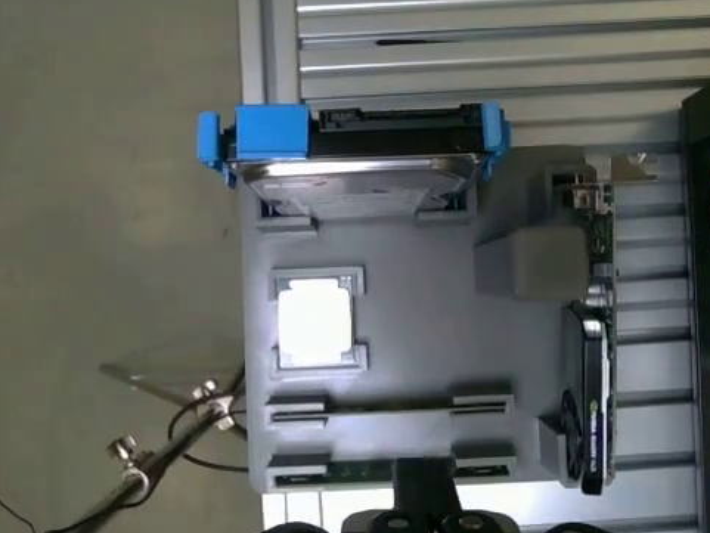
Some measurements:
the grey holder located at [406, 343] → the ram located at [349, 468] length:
83 mm
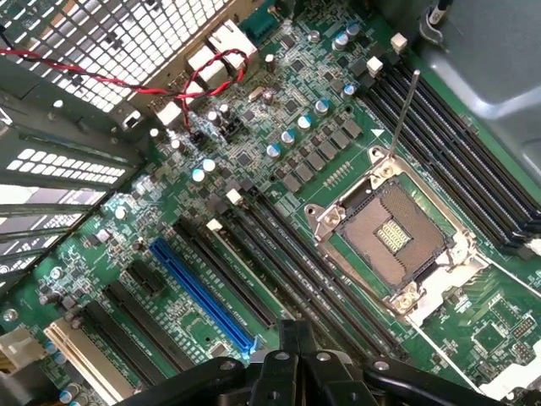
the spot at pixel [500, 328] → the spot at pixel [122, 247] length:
254 mm
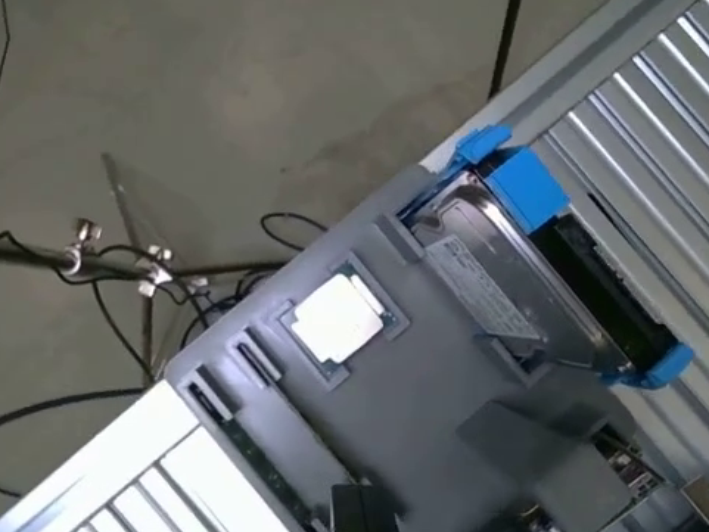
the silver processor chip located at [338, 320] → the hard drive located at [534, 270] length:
146 mm
